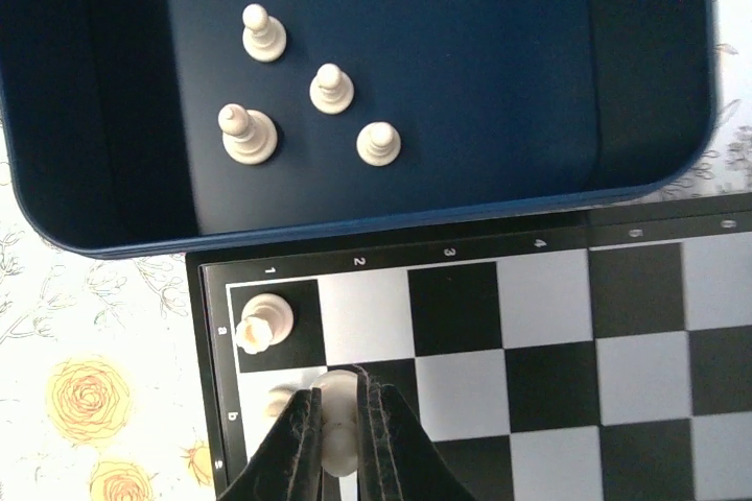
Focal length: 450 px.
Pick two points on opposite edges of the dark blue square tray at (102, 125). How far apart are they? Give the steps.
Physical size ~ 18.1 cm
Edge pixels: (4, 129), (713, 129)
Size in the image = 713 - 4 = 709 px
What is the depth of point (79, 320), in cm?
17.9
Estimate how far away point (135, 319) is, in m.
0.179
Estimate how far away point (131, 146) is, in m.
0.171
